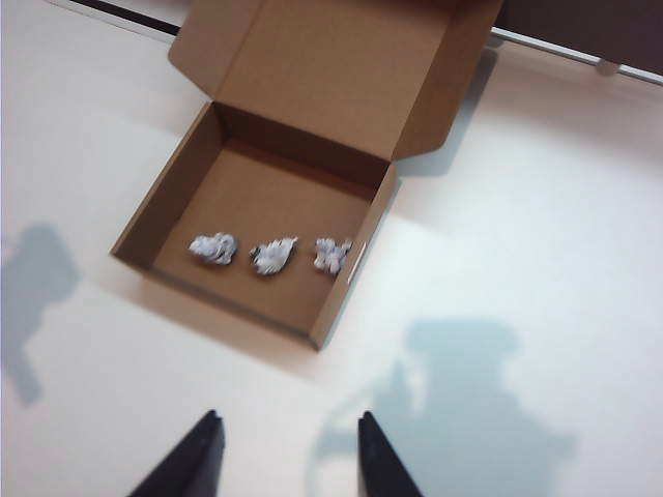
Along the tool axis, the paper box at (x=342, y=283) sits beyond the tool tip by 0.26 metres.
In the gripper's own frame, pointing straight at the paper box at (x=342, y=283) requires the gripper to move down.
